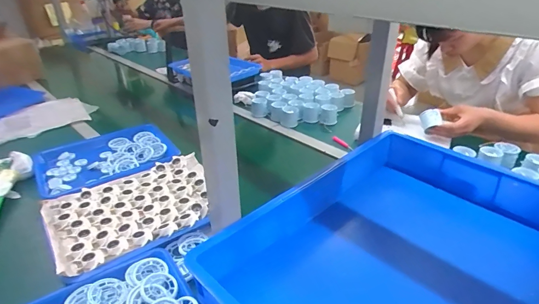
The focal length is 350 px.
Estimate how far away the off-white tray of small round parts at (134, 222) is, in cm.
74.1
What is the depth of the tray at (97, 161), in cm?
95.1
